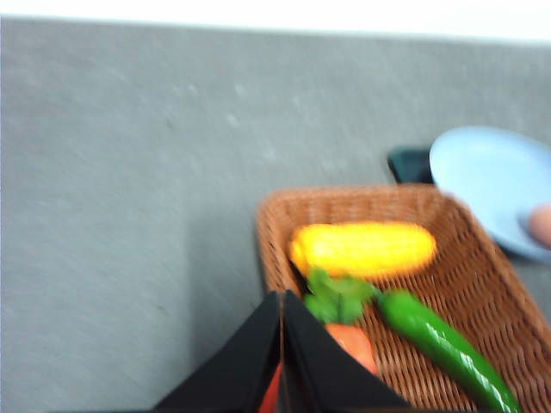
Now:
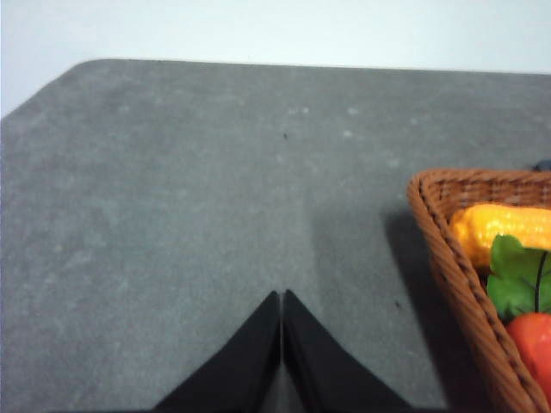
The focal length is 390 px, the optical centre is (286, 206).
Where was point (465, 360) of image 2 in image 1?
hidden
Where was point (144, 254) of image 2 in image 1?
[23, 278]
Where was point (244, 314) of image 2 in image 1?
[119, 330]
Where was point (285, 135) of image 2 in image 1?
[168, 123]
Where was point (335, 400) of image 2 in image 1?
on the gripper
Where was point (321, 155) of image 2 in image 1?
[203, 147]
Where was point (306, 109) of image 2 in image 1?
[191, 87]
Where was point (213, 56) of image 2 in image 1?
[92, 12]
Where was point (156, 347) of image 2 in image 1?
[40, 371]
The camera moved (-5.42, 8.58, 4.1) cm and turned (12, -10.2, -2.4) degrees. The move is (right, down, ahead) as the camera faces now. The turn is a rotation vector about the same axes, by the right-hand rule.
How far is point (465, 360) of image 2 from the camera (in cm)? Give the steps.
In image 1: hidden, so can't triangulate
Depth by eye ~ 24.0 cm
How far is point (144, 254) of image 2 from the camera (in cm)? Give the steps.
In image 1: (23, 278)
Lens distortion: small
Corrected for the turn = (23, 278) rotated by (-12, 10.2, 2.4) degrees = (99, 346)
Disparity in y = 346 - 254 = 92 px
Pixels from centre = 346 - 206 = 140 px
Depth = (focal length * move down - pixels from centre * move ahead) / disparity = (390 * 8.58 - 140 * 4.1) / 92 = (3346.2 - 574) / 92 = 2772.2 / 92 = 30.1 cm
